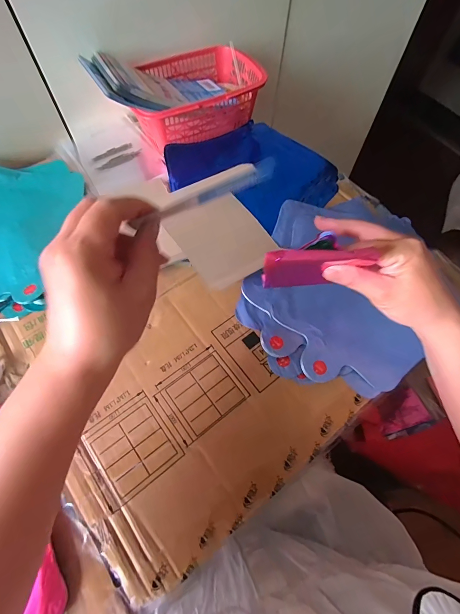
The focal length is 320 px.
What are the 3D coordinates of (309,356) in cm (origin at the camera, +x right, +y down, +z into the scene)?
(9.0, 5.6, 35.7)

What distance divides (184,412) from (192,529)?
10.4 centimetres

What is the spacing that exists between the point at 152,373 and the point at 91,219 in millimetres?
210

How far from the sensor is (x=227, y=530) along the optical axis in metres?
0.297

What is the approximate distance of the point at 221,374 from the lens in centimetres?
35.6

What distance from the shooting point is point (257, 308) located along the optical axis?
0.388 m

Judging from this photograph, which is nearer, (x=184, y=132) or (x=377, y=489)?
(x=184, y=132)

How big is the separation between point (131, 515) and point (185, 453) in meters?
0.071

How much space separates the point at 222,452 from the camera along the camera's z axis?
32.3 cm

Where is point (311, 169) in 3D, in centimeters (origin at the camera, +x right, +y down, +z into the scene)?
(13.1, -22.2, 51.2)

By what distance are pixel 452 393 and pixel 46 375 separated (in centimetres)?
34.6

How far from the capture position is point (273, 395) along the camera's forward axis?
13.68 inches

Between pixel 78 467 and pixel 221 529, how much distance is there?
0.490ft

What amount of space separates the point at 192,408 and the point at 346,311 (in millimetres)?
207

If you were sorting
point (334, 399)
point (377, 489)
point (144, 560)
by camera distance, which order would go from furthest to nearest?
point (377, 489), point (334, 399), point (144, 560)

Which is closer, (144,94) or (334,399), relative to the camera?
(334,399)

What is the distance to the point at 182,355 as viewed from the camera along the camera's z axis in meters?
0.364

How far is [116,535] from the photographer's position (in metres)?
0.292

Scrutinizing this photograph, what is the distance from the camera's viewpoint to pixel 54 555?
278 mm

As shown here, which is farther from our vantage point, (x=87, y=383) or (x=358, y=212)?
(x=358, y=212)

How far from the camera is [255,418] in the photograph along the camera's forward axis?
338 mm

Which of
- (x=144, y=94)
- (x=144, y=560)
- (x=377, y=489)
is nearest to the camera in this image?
(x=144, y=560)

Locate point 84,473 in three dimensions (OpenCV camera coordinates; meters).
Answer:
(-0.142, 0.163, 0.311)
